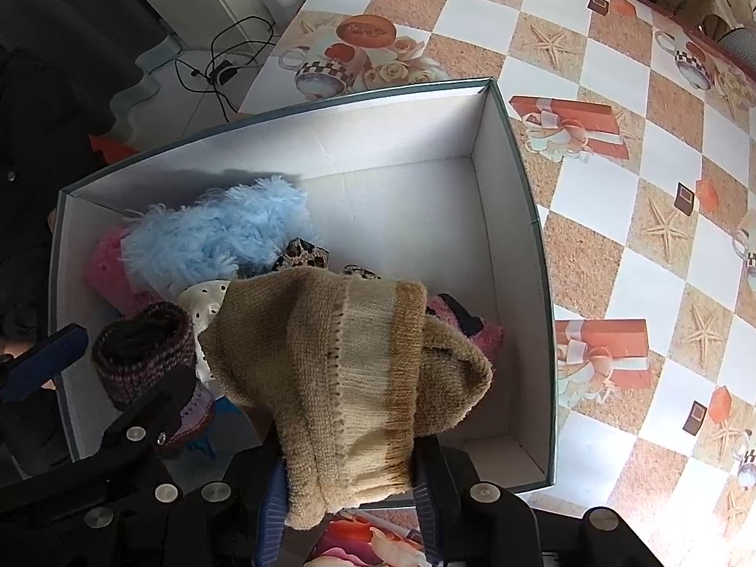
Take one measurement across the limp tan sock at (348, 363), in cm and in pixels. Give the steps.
True size ≈ 6.5 cm
Edges: (301, 266), (409, 488)
Size in pixels = √((409 - 301)² + (488 - 266)²) = 247 px
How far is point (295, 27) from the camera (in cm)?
28.9
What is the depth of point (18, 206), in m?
0.362
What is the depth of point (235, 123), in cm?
19.5
